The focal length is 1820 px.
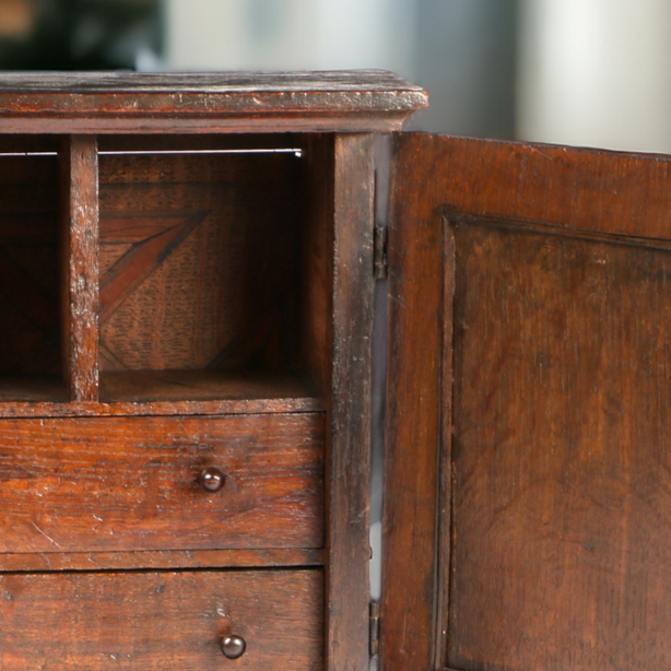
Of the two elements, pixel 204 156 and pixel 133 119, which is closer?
pixel 133 119

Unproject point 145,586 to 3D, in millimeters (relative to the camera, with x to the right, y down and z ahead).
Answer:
(-111, 146, 1057)

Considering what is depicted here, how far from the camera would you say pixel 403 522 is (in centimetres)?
111

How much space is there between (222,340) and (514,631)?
0.28m

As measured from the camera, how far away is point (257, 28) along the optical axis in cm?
246

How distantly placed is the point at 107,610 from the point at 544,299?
0.31 meters

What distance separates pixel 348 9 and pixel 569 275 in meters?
1.46

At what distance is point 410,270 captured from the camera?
1092 mm

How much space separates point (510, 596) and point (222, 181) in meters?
0.33

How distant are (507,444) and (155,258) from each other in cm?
27

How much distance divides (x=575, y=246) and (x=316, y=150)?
179 mm

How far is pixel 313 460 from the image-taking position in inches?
41.9

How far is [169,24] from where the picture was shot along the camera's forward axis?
8.09 ft

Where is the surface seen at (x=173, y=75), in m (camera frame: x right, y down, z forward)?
(-0.09, -0.14, 1.00)

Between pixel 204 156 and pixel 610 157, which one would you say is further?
pixel 204 156

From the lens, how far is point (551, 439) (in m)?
1.04

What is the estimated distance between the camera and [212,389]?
1095 millimetres

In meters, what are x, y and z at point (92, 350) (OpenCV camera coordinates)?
(-0.14, 0.01, 1.04)

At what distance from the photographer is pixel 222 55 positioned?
247 centimetres

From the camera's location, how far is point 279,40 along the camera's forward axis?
2452 mm
